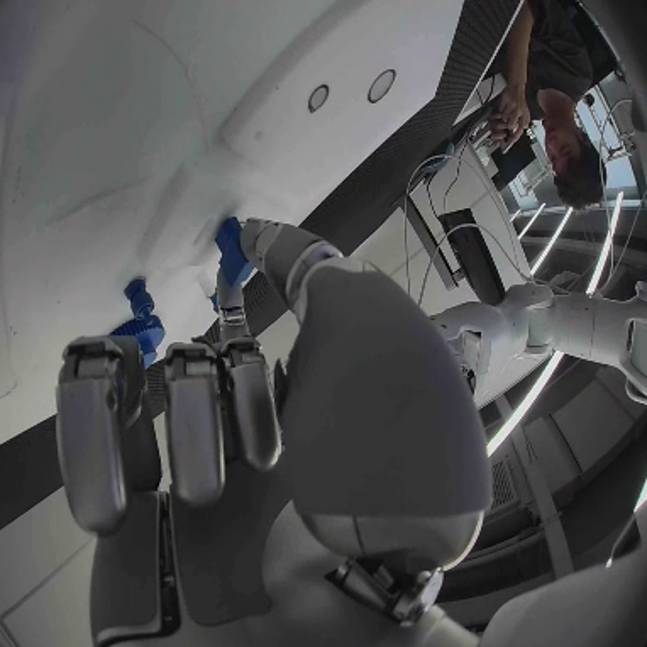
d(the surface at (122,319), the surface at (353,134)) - 0.196 meters
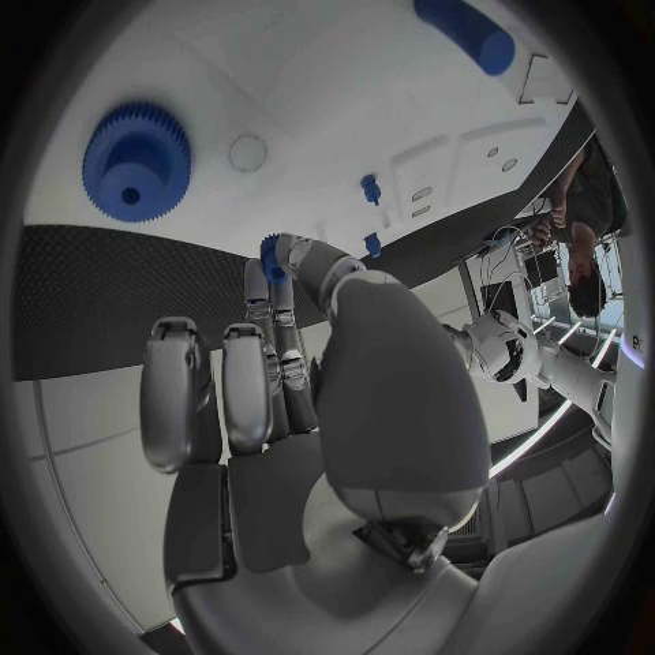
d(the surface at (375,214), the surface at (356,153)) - 0.097 meters
